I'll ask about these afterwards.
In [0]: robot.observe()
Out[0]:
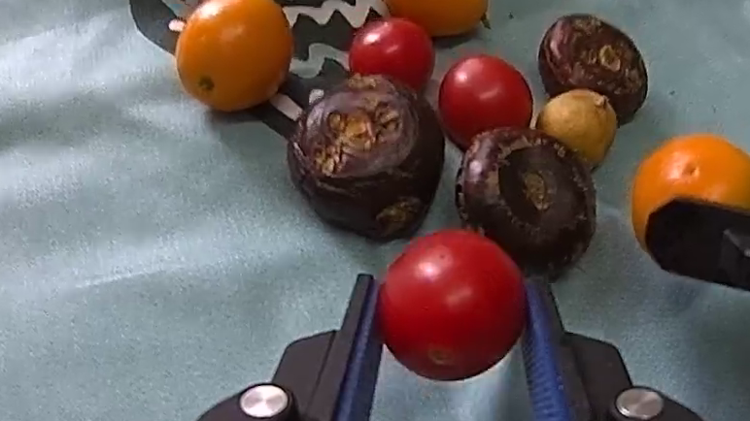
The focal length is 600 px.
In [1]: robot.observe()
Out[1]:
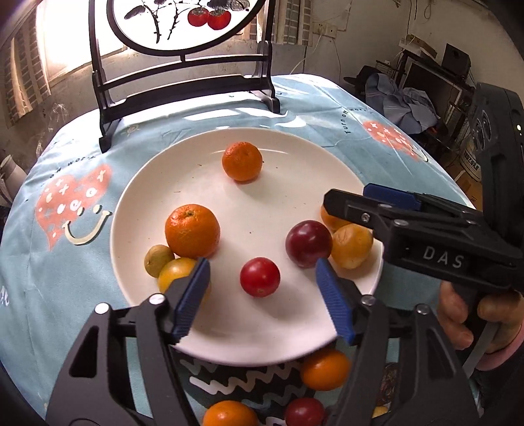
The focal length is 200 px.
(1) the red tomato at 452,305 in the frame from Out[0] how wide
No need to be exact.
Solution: 0.03 metres
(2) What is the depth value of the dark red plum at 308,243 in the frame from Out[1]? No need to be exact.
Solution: 0.15 metres
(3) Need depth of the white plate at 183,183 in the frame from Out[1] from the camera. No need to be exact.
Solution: 0.22 metres
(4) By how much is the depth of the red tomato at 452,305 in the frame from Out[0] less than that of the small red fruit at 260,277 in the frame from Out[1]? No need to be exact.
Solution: 0.03 metres
